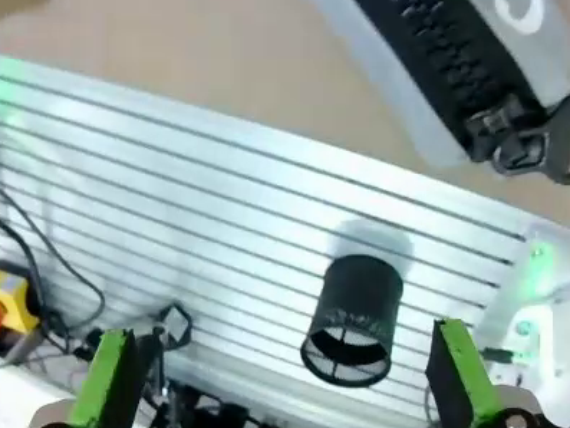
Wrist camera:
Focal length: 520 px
Give me the direct distance from the point at (445, 42) to the point at (500, 346). Answer in centimeters. 41.4
Which object, the point at (355, 292) or the point at (29, 16), has more distance to the camera? point at (355, 292)
Please report the distance between the lens and the point at (405, 316). Answer in centimeters. 52.6
In terms of distance from the camera, by what margin does the point at (500, 346) exceed the point at (62, 417) in centimeters? 38.3
camera to the point at (148, 49) distance pls
Answer in centimeters. 27.9
I want to know how far the point at (445, 42) is from the camera. Answer in centimeters. 15.1
